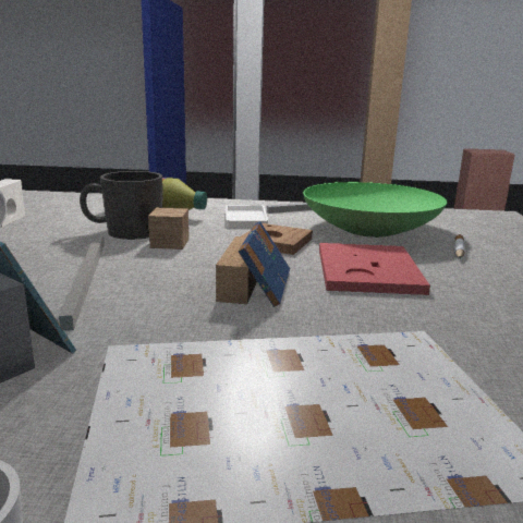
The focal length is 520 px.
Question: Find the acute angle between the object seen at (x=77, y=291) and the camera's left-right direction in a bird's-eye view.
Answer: About 80°.

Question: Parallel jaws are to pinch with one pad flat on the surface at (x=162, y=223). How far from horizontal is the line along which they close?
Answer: About 0°.

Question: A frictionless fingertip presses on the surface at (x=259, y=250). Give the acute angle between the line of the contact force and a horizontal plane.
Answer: About 34°.

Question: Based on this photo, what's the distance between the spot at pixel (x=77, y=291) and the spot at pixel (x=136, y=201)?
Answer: About 23.6 centimeters.

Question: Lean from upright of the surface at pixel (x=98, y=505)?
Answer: About 90°.

